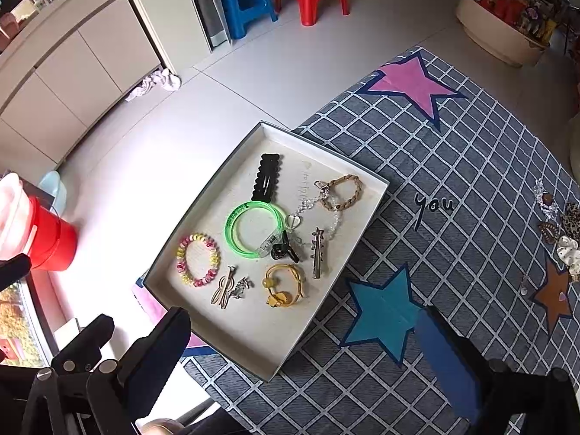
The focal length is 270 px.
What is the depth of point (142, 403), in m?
0.063
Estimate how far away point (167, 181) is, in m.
1.041
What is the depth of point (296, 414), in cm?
28.4
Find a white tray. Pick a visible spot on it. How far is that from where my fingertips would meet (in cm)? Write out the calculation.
Where the fingertips would meet: at (303, 306), depth ~ 12.9 cm
White tray: at (257, 335), depth ~ 31.4 cm
Forward = object depth - fingertip depth = 31.4 - 12.9 = 18.5 cm
Right of the fingertips ~ -5.7 cm
Down from the fingertips ~ 9.2 cm
Total distance = sqrt(forward**2 + right**2 + down**2) = sqrt(18.5**2 + (-5.7)**2 + 9.2**2) = 21.4 cm
